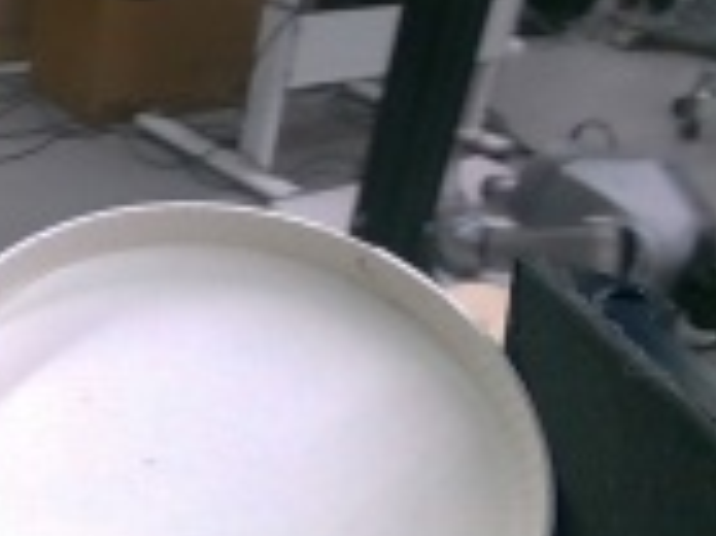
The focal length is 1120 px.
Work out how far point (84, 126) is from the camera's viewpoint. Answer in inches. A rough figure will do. 101 in
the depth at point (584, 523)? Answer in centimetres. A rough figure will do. 10 cm
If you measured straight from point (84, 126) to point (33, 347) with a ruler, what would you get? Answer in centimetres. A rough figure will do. 258 cm
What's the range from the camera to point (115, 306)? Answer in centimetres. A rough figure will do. 9 cm
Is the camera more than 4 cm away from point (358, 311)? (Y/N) Y
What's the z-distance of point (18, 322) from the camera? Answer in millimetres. 88 mm
